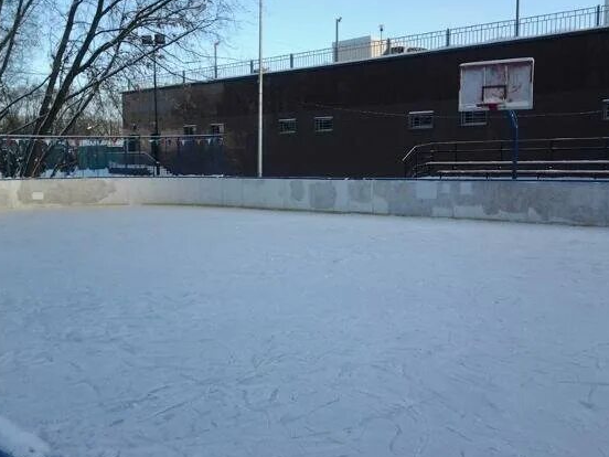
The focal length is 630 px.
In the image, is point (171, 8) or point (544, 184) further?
point (171, 8)

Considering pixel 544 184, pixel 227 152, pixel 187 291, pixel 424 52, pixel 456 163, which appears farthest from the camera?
pixel 227 152

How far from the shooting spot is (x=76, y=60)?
951 inches

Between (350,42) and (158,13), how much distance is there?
610 inches

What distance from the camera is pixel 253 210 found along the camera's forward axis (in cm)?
1744

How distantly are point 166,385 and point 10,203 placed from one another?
15496mm

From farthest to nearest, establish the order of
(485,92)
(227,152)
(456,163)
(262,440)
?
(227,152) > (456,163) > (485,92) > (262,440)

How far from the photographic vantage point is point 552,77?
78.1 feet

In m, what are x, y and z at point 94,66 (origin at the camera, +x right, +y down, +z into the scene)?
(-8.28, -6.37, 24.71)

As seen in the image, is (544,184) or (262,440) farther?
(544,184)

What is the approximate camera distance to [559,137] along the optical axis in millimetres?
23477

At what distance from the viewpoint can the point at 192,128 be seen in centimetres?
3907

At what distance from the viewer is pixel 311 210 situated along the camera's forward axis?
54.9 ft

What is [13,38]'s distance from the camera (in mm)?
24039

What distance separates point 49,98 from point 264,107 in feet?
42.5

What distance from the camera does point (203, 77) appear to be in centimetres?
3055

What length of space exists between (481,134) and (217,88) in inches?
687

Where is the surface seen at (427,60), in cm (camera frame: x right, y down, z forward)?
(538, -735, 2746)

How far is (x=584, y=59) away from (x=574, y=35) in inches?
37.4

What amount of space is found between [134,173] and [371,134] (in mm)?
13219

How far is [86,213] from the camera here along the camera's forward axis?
16.3 m

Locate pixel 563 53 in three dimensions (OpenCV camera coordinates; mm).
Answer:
(9691, -6550, 23558)
